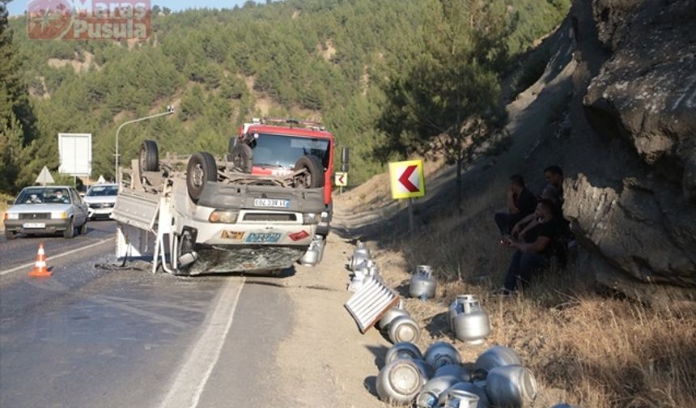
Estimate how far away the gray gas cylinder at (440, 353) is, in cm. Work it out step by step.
Edge pixels: (423, 355), (460, 356)
Physical span: about 36.0 cm
Apparent span = sqrt((460 - 423)^2 + (356 - 355)^2) = 37 px
Focal length: about 760 px
Depth = focal length * physical span / apparent span = 760 * 36.0 / 37 = 739.5 cm
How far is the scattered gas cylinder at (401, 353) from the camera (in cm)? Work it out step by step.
Edge pixels: (384, 358), (422, 355)
Physical span: about 38.4 cm
Apparent span = sqrt((422 - 384)^2 + (358 - 355)^2) = 38 px
Depth = focal length * physical span / apparent span = 760 * 38.4 / 38 = 768.0 cm
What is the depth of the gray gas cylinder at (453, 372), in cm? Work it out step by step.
Edge pixels: (434, 372), (469, 376)
Physical span: about 31.1 cm
Apparent span = sqrt((469 - 434)^2 + (376 - 372)^2) = 35 px
Depth = focal length * physical span / apparent span = 760 * 31.1 / 35 = 675.3 cm
